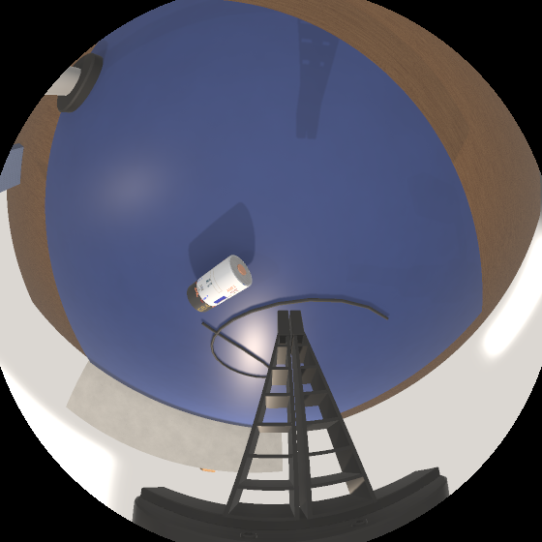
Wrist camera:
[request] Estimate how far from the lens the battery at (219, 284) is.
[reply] 15.1 centimeters
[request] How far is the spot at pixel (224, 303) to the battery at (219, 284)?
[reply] 6.1 centimeters
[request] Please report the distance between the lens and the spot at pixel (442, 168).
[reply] 11.1 centimeters
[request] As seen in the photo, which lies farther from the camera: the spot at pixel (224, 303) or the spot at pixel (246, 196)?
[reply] the spot at pixel (224, 303)
